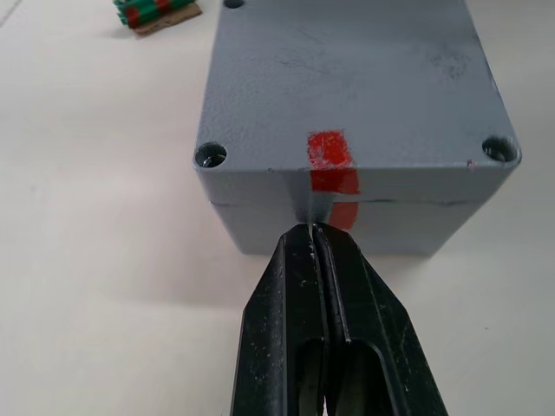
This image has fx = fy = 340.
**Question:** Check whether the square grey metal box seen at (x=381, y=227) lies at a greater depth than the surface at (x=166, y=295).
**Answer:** Nope.

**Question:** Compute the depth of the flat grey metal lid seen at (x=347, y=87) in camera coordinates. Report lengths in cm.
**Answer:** 8.9

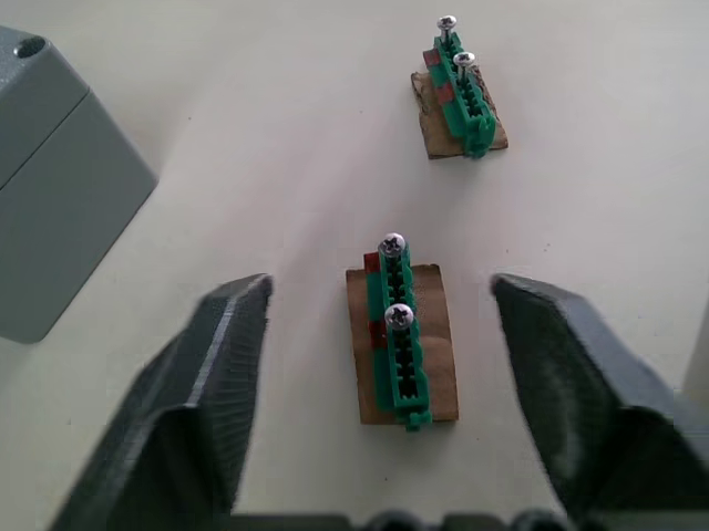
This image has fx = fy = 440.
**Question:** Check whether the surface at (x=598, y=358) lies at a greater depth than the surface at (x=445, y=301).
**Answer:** Nope.

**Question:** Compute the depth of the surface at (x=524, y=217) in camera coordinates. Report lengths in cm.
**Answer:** 13.0

